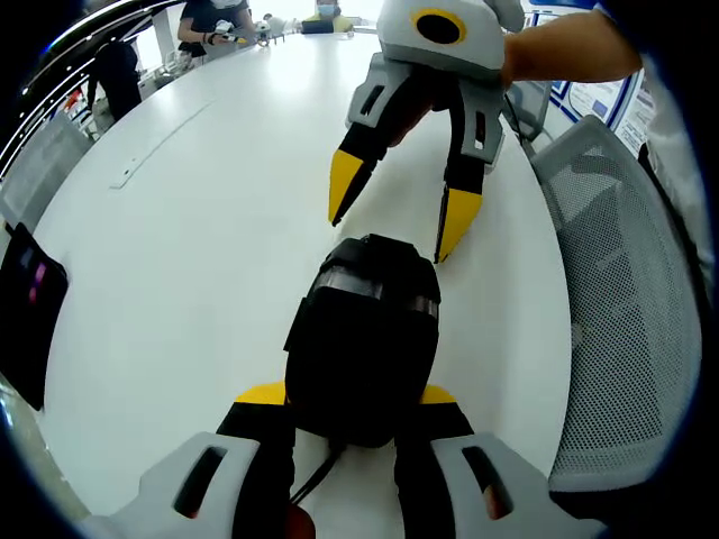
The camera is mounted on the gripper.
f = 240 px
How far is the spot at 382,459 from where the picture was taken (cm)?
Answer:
10.9 centimeters.
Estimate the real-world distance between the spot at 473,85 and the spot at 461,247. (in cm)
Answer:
12.9 centimeters.
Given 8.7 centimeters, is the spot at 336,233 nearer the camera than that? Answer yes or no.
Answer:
No.
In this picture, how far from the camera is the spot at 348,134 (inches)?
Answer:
5.7 inches.
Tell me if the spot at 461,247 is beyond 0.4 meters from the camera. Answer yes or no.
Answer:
No.
